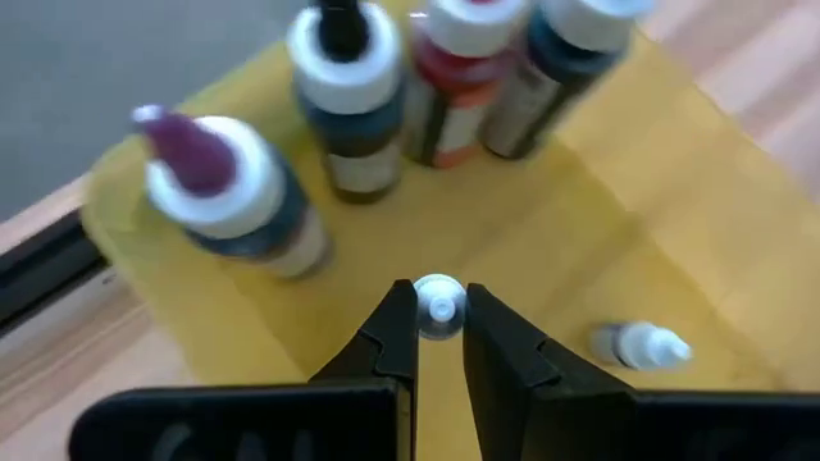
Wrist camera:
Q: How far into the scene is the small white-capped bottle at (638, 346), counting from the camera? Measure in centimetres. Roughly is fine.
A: The camera is 15 centimetres from the small white-capped bottle at (638, 346).
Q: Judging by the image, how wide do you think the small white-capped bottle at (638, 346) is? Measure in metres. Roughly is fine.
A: 0.02 metres, roughly.
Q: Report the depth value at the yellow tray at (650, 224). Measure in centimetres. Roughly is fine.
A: Roughly 20 centimetres from the viewpoint.
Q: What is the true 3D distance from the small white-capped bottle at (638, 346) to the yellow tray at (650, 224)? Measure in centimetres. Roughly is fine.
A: That's roughly 8 centimetres.
